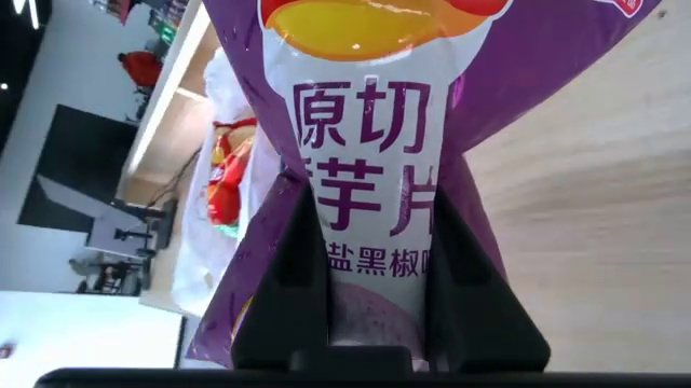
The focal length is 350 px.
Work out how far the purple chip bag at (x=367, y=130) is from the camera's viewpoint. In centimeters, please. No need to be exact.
8
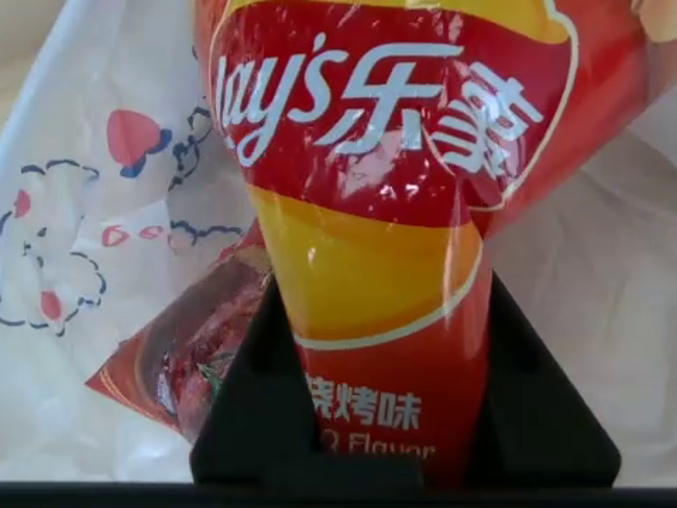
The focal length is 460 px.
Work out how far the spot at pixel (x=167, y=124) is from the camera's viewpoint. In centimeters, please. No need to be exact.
20
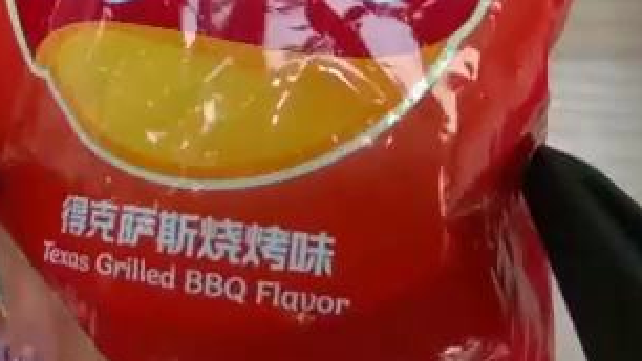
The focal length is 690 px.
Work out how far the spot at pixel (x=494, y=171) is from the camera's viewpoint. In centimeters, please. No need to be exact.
12
